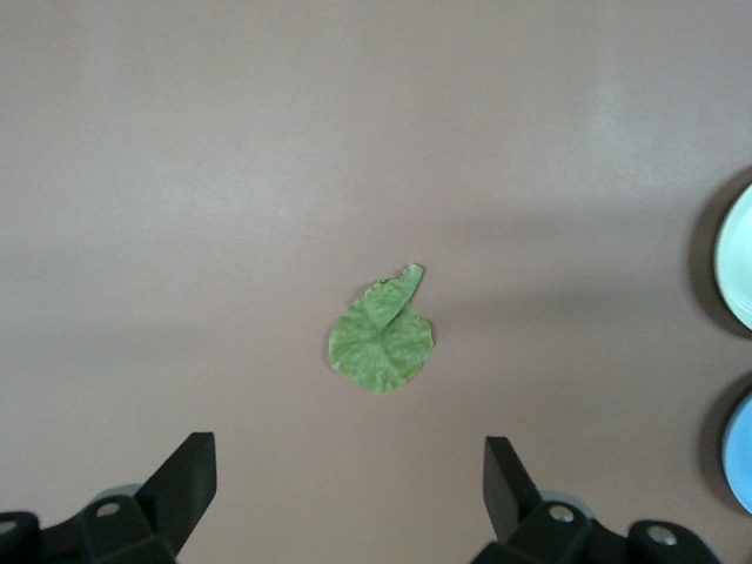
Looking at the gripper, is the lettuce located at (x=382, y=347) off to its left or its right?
right
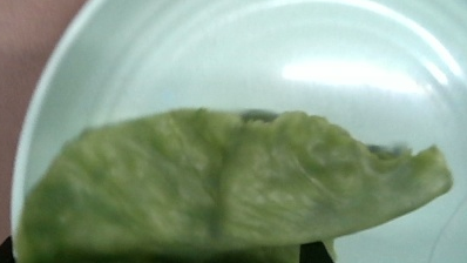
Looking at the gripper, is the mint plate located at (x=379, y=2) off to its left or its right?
right
